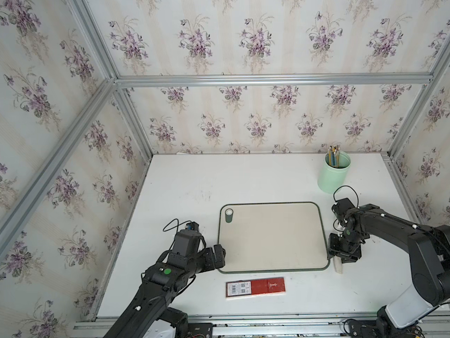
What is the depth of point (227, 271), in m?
0.853
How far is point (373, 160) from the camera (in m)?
1.264
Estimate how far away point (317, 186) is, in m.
1.112
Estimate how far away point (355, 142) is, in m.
1.242
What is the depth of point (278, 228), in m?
0.973
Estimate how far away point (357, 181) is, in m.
1.126
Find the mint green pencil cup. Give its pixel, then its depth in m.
(334, 171), 0.988 m
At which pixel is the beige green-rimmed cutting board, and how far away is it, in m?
(268, 237), 0.945 m
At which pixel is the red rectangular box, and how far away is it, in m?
(264, 286), 0.826 m
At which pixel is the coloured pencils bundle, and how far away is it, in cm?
(333, 152), 99.5 cm
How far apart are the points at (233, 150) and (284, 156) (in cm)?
25.0
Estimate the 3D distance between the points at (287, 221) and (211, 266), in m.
0.364
